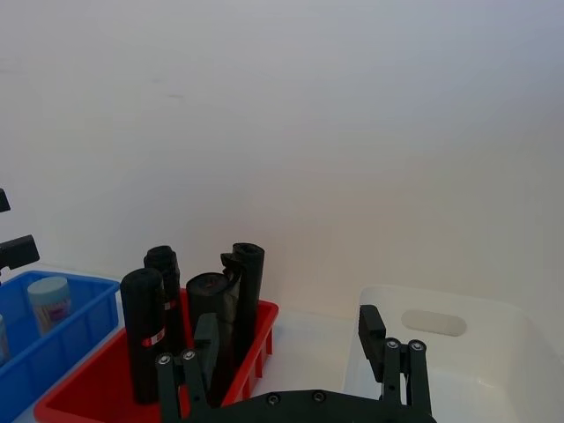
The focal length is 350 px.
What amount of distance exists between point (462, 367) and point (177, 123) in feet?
1.754

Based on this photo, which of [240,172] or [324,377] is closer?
[324,377]

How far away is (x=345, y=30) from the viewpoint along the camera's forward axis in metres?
0.446

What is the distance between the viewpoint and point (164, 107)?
1.817ft

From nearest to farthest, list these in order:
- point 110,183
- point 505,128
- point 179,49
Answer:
point 505,128, point 179,49, point 110,183

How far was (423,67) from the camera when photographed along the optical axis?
1.421 ft

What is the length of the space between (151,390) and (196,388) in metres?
0.330

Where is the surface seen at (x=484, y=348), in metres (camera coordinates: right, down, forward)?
(0.248, 0.167, 0.420)

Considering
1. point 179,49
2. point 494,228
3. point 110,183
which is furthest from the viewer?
point 110,183

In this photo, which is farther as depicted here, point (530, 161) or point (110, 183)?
point (110, 183)

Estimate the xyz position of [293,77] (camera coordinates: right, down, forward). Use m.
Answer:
(0.018, -0.187, 0.483)

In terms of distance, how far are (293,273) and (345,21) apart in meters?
0.378

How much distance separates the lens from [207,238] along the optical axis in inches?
23.81

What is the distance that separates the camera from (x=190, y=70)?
523 mm

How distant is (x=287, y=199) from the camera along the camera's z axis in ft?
1.772

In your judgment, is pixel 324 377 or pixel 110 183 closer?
pixel 324 377

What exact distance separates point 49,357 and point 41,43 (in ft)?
1.657

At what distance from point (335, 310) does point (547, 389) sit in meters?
0.294

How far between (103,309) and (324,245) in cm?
34.5

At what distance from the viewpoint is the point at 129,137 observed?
23.18 inches

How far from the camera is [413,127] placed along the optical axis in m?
0.457

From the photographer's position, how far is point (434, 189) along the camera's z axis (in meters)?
0.473

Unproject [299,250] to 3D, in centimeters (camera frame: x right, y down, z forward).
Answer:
(3.0, 6.3, 56.1)
